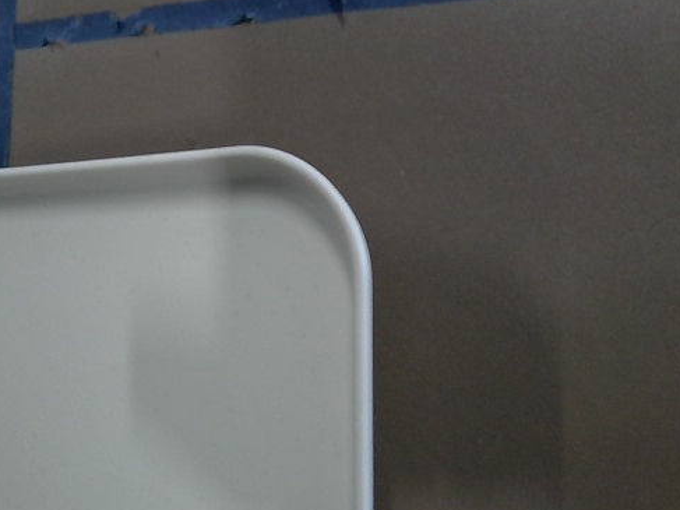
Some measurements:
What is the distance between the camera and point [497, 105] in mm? ~180 mm
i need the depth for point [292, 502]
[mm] ~175 mm
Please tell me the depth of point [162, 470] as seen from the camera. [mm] ~187 mm
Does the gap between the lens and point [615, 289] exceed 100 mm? Yep
